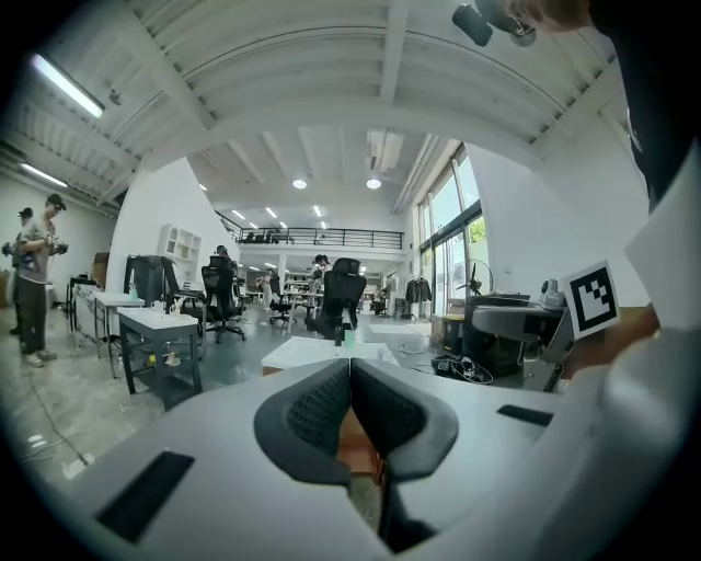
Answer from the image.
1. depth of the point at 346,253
7.054 m.
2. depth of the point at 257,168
5.703 m.
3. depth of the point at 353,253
7.062 m.
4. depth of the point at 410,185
5.534 m.
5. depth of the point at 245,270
6.407 m.
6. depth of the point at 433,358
2.058 m.
